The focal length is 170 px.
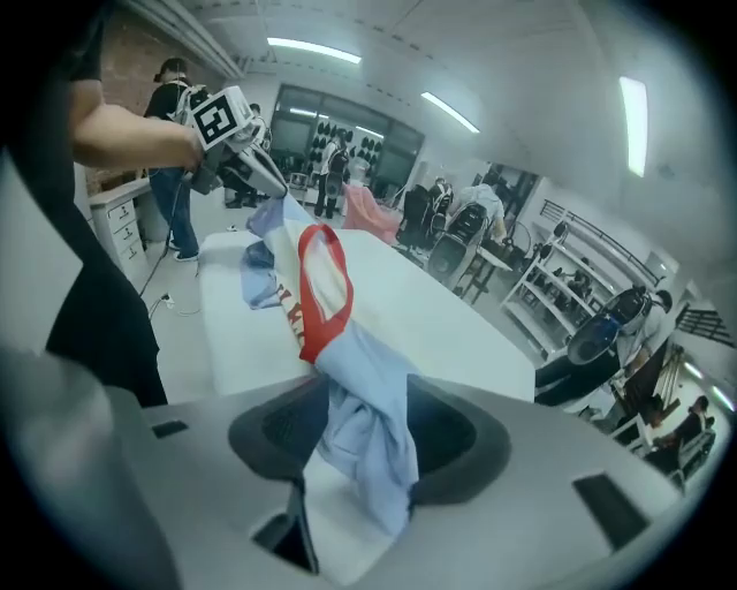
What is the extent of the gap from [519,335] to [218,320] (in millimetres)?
3222

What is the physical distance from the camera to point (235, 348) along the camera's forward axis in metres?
0.19

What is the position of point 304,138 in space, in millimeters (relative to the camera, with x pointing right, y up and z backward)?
(-1336, 3252, -2855)

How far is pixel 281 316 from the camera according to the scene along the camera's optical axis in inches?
9.86

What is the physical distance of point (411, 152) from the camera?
3457 millimetres

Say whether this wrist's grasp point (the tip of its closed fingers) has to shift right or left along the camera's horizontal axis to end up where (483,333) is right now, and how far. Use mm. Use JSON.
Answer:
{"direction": "right", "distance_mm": 312}

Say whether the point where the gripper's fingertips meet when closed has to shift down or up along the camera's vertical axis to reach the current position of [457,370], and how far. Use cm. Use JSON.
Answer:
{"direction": "down", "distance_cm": 9.0}

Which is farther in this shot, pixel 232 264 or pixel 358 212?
pixel 358 212

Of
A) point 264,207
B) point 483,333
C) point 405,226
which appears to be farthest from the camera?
point 405,226

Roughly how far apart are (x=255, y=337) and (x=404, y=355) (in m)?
0.23

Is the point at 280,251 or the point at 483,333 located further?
the point at 483,333

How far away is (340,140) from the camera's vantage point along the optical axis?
2943 mm

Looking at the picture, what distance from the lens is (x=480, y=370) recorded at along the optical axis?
0.29 metres

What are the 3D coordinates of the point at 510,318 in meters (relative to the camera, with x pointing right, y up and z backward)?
(2.402, -0.449, -2.414)

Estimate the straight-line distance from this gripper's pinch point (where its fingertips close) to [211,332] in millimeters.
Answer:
227

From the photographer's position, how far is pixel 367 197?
2026 mm

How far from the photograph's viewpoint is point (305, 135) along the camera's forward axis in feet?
9.24

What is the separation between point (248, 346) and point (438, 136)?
15.886 ft

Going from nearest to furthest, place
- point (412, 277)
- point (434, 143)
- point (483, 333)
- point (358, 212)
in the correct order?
1. point (483, 333)
2. point (412, 277)
3. point (358, 212)
4. point (434, 143)

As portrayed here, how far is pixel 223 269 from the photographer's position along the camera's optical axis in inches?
11.22

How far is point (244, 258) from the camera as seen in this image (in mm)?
329

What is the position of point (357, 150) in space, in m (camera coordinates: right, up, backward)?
(-0.223, 3.162, -3.244)

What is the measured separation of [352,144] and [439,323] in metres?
4.35

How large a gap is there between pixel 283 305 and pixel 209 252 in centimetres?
25.1

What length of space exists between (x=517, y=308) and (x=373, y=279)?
131.11 inches

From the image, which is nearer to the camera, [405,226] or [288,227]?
[288,227]

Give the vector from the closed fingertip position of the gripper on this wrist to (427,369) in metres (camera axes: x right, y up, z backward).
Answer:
(0.106, -0.074, -0.157)
